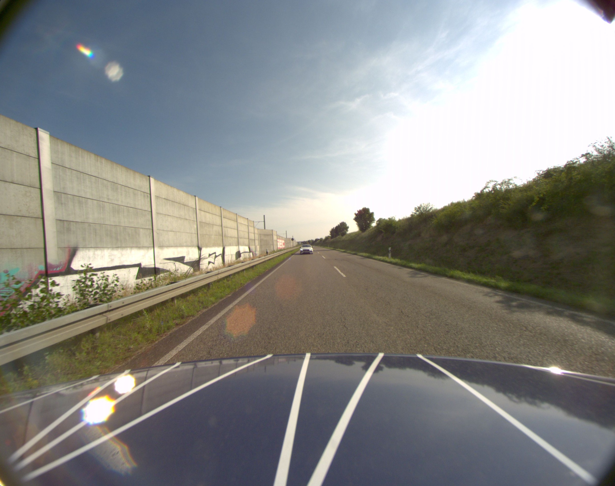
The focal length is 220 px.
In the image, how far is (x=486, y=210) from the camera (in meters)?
14.3

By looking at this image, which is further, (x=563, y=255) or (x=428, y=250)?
(x=428, y=250)

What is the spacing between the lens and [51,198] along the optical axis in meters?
7.52

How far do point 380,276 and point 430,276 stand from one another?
2071 mm

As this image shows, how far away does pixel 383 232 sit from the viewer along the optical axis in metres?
33.6

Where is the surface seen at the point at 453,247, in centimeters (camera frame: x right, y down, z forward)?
(965, 16, 1438)

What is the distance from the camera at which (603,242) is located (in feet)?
24.5

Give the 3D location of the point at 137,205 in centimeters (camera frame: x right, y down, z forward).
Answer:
(-901, -210, 1136)

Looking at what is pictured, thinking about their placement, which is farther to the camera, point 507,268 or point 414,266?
point 414,266

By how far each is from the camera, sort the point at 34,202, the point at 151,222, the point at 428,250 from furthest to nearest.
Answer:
the point at 428,250 → the point at 151,222 → the point at 34,202

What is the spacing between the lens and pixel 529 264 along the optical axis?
878 centimetres

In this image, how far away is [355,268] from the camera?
1287 cm

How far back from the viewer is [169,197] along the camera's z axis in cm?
1406

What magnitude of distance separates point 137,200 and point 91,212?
2635mm

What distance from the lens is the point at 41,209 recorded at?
726cm

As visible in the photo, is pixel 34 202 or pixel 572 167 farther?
pixel 572 167

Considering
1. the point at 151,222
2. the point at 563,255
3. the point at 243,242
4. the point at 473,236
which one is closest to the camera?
the point at 563,255

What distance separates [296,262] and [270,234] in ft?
80.8

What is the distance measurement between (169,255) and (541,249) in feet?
62.7

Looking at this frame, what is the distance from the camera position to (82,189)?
8.66m

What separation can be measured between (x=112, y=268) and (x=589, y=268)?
18113 millimetres

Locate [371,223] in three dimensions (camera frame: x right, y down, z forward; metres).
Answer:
(15.49, -5.48, 53.07)

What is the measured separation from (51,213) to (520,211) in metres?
20.5
